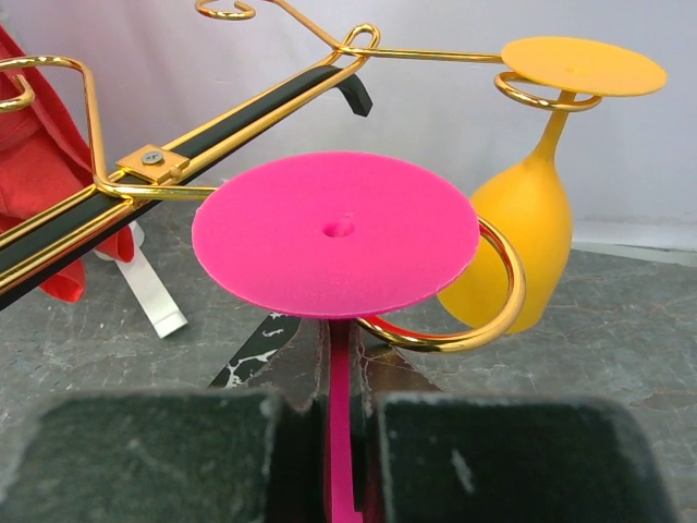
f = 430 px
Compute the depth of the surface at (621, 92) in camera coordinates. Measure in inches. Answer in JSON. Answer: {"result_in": 7.1}
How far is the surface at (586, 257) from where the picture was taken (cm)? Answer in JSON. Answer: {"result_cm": 48.7}
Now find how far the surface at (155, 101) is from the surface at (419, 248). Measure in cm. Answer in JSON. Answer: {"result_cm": 50.0}
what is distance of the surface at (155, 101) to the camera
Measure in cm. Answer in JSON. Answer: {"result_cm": 49.9}
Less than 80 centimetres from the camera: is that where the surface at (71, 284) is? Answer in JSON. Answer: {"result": true}
